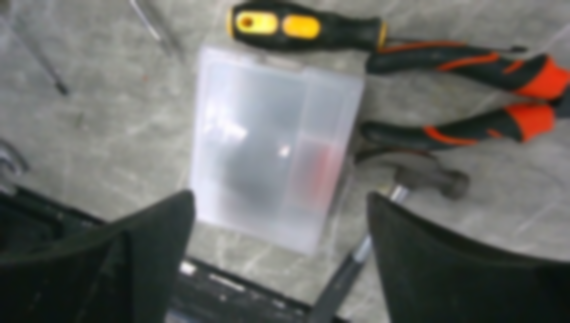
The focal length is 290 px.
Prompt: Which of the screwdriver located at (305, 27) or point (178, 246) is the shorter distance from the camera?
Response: point (178, 246)

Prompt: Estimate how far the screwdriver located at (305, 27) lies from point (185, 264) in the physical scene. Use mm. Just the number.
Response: 214

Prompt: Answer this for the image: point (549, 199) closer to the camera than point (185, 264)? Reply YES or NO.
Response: YES

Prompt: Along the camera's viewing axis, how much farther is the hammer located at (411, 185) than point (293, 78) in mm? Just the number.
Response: 30

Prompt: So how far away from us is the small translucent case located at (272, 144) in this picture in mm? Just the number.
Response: 157

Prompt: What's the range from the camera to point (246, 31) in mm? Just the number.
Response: 155

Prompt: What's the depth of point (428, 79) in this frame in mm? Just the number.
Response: 167

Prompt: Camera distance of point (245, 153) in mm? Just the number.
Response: 162

